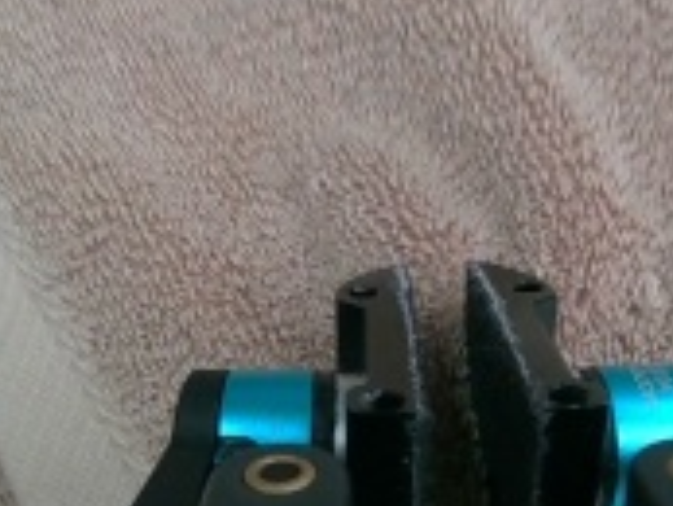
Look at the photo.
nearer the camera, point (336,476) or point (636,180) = point (336,476)
